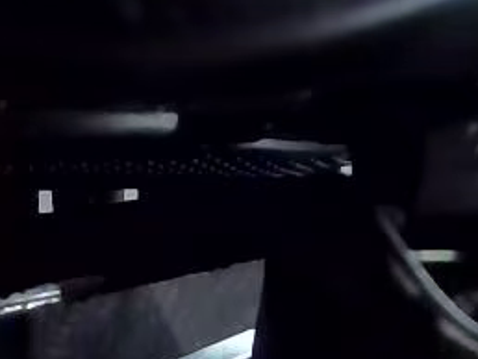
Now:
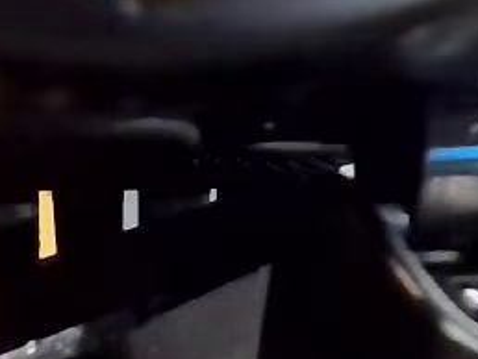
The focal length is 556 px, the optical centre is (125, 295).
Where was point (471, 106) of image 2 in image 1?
on the gripper
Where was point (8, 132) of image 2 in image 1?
on the gripper
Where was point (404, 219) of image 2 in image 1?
on the gripper
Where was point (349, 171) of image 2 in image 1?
on the gripper
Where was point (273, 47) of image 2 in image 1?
on the gripper
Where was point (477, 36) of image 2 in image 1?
on the gripper
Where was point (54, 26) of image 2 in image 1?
on the gripper
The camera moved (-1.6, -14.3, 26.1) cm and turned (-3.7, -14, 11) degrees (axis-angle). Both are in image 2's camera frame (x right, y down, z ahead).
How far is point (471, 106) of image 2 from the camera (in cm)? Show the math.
In image 1: it moves with the camera, so can't triangulate
Depth: about 5.1 cm
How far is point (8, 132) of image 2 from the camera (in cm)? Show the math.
In image 1: it moves with the camera, so can't triangulate
Depth: about 5.9 cm
